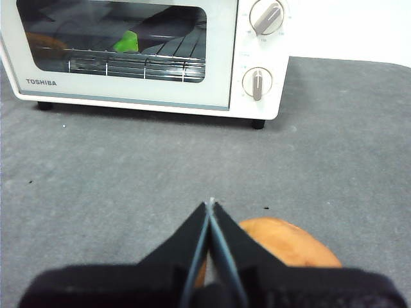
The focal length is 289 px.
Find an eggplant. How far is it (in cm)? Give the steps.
Position in the image: (126, 43)
Edge pixels: (114, 44), (202, 12)
Size in pixels = sqrt((202 - 114)^2 + (44 - 12)^2) = 94 px
True size: about 11.3 cm
Distance = focal length * true size / size in pixels = 289 * 11.3 / 94 = 34.7 cm
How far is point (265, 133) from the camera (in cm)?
40.9
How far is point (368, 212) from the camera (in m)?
0.297
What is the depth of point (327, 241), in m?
0.264
